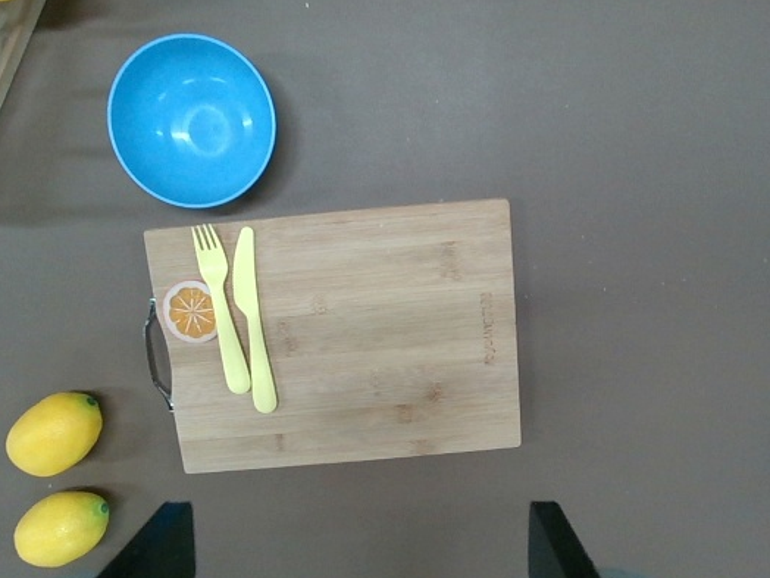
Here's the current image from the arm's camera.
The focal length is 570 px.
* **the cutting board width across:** 32 cm
